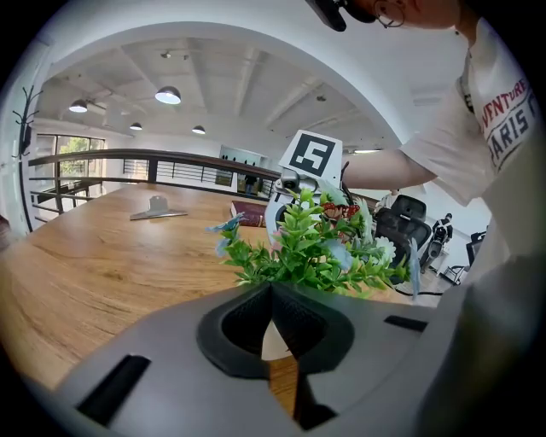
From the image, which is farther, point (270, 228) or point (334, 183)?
point (270, 228)

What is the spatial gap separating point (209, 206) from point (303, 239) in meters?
0.503

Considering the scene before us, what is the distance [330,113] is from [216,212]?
4268mm

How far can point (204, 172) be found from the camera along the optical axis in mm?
5008

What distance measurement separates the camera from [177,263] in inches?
7.67

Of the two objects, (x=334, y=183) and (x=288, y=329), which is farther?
(x=334, y=183)

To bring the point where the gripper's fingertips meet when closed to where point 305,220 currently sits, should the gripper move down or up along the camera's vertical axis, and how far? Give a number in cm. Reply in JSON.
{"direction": "up", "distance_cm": 5.2}

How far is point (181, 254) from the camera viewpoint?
0.711 ft

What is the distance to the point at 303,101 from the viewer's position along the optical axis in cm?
276.3

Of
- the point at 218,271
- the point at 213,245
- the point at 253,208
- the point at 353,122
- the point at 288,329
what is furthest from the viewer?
the point at 353,122

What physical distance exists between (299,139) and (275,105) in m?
4.792

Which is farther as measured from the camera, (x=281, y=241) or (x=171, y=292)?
(x=171, y=292)

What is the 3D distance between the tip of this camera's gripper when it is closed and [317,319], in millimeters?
57

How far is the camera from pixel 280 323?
0.284 ft

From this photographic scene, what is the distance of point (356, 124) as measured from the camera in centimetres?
274.1

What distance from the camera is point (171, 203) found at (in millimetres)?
428

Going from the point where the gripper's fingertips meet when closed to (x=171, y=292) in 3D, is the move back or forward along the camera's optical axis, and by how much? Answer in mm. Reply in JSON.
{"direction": "forward", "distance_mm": 31}

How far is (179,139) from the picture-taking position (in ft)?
13.466

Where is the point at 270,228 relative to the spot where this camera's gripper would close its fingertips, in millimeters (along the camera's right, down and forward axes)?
(-7, -39, 93)

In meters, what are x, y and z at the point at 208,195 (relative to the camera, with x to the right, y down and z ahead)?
(-0.338, -0.130, 0.669)

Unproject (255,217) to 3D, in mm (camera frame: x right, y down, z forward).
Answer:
(-47, -7, 425)

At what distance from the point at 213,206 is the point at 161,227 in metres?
0.273

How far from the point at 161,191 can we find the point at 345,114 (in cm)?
426.0

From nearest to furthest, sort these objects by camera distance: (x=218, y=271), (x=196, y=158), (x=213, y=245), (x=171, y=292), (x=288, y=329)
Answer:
(x=288, y=329) → (x=171, y=292) → (x=218, y=271) → (x=213, y=245) → (x=196, y=158)

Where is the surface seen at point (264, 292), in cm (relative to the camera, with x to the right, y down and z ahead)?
(-0.4, 5.6, 9.1)

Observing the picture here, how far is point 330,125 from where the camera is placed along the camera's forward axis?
11.105 ft

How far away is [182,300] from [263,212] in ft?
1.241
